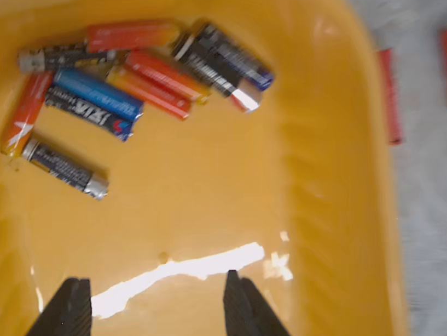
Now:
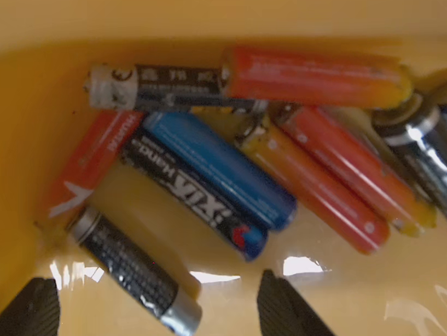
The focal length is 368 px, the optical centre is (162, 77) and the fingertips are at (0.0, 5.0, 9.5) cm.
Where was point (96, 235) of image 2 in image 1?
[39, 151]
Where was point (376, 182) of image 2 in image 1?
[177, 80]
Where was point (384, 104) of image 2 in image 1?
[169, 40]
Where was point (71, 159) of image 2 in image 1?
[16, 108]
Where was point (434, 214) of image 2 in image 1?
[209, 89]
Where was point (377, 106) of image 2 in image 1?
[166, 42]
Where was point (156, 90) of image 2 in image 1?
[54, 55]
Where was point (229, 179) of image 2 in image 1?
[105, 95]
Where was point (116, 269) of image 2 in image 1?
[53, 169]
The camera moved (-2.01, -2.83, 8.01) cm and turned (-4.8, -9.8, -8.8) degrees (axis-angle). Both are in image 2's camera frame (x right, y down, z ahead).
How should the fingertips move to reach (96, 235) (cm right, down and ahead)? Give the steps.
In image 1: (39, 151)
Lens distortion: small
With the camera's turn undone = (39, 151) rotated by (4.8, 9.8, 8.8) degrees = (100, 103)
Shift in y = 103 - 235 = -132 px
Pixels from centre = 103 - 77 = 26 px
Depth = (focal length × move down - pixels from centre × move ahead) / shift = (368 × (-2.83) - 26 × 8.01) / (-132) = (-1041.44 - 208.26) / (-132) = -1249.7 / (-132) = 9.5 cm
Right of the camera ≈ -1.7 cm
Down from the camera ≈ 3.8 cm
Offset = (right, down, depth) - fingertips = (-1.7, 3.8, 9.5) - (0.0, 5.0, 9.5) = (-1.7, -1.2, 0.0) cm
If I closed now, would that point be between the fingertips? maybe
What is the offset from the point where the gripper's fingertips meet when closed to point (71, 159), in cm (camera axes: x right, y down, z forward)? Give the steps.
In image 1: (16, 108)
Lens distortion: small
With the camera's turn undone = (16, 108) rotated by (4.8, 9.8, 8.8) degrees = (84, 60)
Shift in y = 60 - 159 = -99 px
Pixels from centre = 60 - 77 = -17 px
Depth = (focal length × move down - pixels from centre × move ahead) / shift = (368 × (-2.83) - (-17) × 8.01) / (-99) = (-1041.44 - (-136.17)) / (-99) = -905.27 / (-99) = 9.1 cm
Right of the camera = (x - centre x) × depth / focal length = (71 - 162) × 9.1 / 368 = -2.3 cm
Down from the camera = (y - centre y) × depth / focal length = (159 - 77) × 9.1 / 368 = 2.0 cm
Offset = (right, down, depth) - fingertips = (-2.3, 2.0, 9.1) - (0.0, 5.0, 9.5) = (-2.3, -3.0, -0.4) cm
If I closed now, would that point be between the fingertips? no
